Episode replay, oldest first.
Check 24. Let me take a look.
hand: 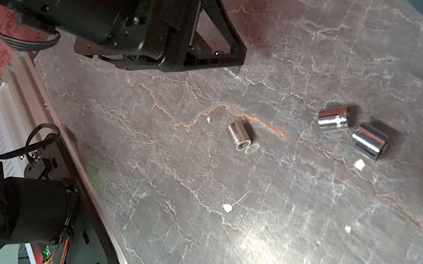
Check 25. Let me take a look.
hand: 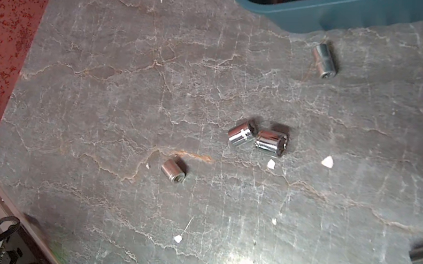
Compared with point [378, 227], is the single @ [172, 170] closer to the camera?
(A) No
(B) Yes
(A) No
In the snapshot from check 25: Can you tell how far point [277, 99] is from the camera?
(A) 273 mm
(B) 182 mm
(A) 273 mm
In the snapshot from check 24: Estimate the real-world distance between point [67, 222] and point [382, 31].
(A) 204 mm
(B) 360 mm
(B) 360 mm
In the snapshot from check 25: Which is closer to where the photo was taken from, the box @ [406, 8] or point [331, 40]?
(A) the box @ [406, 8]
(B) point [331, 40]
(A) the box @ [406, 8]
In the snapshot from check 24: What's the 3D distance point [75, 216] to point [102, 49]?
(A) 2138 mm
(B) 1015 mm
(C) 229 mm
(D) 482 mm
(C) 229 mm
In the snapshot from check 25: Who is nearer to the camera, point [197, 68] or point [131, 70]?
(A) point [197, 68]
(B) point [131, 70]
(A) point [197, 68]
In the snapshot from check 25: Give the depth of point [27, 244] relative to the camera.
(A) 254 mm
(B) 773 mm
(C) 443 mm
(C) 443 mm
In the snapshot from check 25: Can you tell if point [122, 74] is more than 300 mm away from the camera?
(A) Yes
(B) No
(A) Yes
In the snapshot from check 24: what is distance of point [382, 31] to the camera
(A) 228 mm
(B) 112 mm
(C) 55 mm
(A) 228 mm
